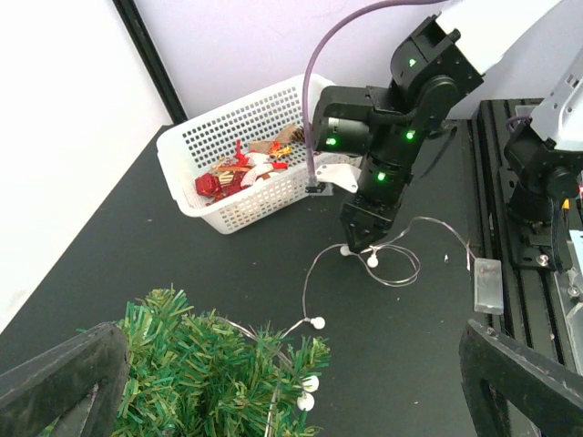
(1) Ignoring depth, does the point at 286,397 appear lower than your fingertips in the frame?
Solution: Yes.
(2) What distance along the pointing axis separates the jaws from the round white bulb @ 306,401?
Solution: 15 cm.
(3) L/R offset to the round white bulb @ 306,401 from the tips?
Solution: 1 cm right.
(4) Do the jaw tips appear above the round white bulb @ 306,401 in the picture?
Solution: Yes.
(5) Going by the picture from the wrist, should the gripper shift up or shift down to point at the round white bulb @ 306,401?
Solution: Down.
